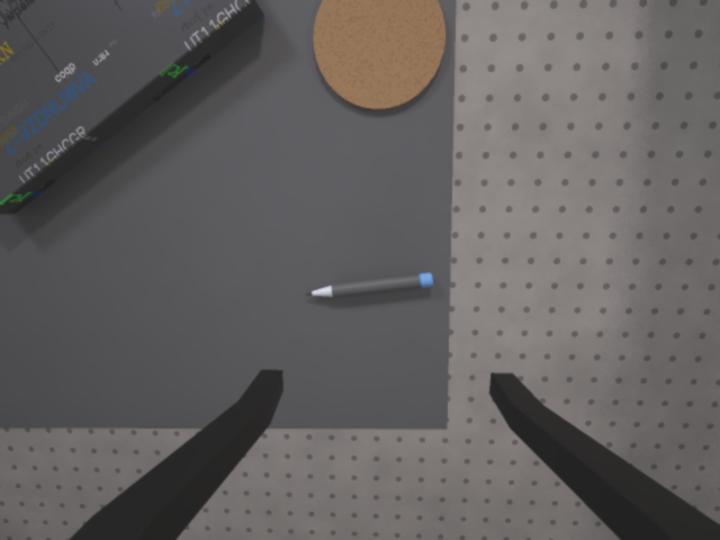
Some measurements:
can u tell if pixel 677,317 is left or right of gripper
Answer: Looks like right.
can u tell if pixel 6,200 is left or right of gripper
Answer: Looks like left.
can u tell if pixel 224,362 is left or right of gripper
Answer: Looks like left.
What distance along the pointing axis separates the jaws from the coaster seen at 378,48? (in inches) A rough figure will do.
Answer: 5 inches from the fingertips.
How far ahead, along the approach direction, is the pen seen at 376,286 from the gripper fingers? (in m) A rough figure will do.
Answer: That'd be 0.12 metres.
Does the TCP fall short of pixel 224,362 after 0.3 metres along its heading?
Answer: No.
